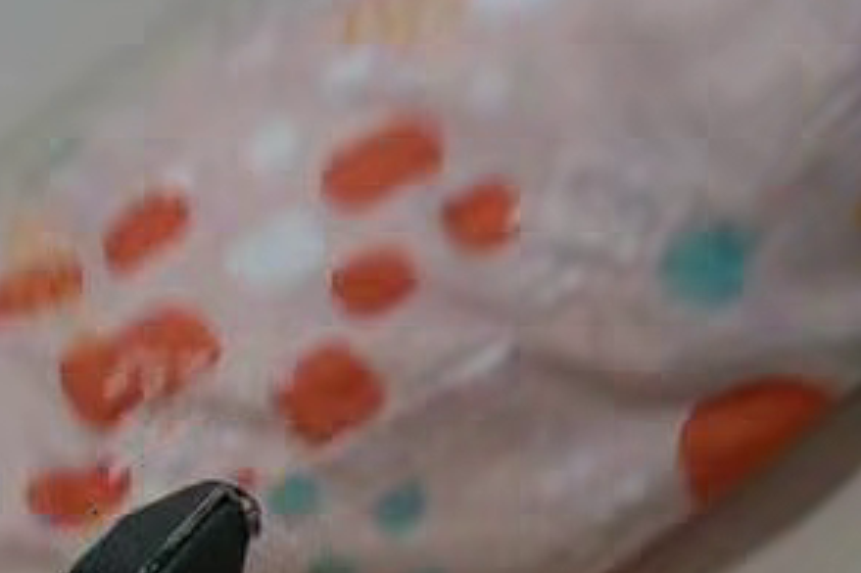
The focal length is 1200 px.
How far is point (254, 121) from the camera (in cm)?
38.1
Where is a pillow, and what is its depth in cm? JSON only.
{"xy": [706, 77], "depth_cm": 35.4}
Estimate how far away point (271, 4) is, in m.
0.44
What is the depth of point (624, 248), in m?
0.35
